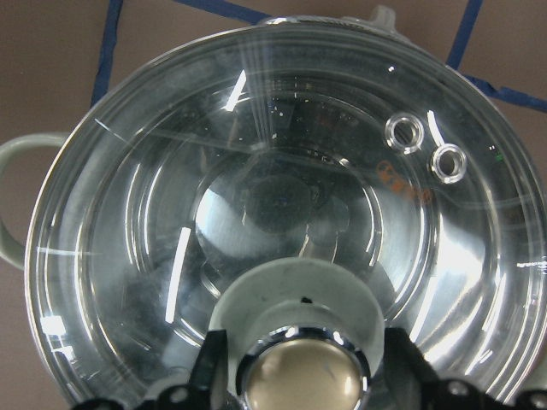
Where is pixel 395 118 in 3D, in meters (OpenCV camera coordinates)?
(0.058, -0.042, 0.192)

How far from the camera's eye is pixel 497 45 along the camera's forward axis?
288mm

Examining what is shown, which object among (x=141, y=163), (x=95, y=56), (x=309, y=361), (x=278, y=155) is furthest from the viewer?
(x=95, y=56)

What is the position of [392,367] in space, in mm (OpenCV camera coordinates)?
(41, 57, 138)

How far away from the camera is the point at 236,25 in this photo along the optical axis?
282 millimetres

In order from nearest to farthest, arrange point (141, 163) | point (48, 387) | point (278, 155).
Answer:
point (141, 163) → point (278, 155) → point (48, 387)

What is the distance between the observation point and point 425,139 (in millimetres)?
192

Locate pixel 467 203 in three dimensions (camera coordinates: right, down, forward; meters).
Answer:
(0.099, -0.001, 0.205)

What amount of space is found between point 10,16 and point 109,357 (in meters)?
0.244

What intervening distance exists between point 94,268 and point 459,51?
0.281 m

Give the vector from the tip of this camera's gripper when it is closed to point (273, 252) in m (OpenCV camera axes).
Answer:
(-0.013, -0.023, 0.126)

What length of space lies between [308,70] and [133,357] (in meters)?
0.174

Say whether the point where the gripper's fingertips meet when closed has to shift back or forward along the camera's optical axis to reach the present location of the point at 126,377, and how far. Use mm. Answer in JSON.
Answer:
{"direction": "forward", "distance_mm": 49}

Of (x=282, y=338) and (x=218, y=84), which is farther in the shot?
(x=218, y=84)

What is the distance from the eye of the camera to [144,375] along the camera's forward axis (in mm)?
218

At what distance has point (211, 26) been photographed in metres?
0.281

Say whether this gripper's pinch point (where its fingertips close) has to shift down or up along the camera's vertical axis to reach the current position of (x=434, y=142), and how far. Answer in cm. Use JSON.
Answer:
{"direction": "up", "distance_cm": 8.7}

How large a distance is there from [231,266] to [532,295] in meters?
0.183

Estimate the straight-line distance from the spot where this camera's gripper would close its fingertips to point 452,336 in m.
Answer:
0.107

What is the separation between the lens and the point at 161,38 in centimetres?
28.2

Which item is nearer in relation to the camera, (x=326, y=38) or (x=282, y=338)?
(x=282, y=338)

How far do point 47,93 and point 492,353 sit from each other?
1.085 feet

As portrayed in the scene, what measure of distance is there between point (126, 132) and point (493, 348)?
0.207m

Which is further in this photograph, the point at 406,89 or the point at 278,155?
the point at 278,155

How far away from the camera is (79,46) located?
282 millimetres

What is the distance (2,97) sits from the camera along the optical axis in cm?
28.9

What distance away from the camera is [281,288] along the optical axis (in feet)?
0.478
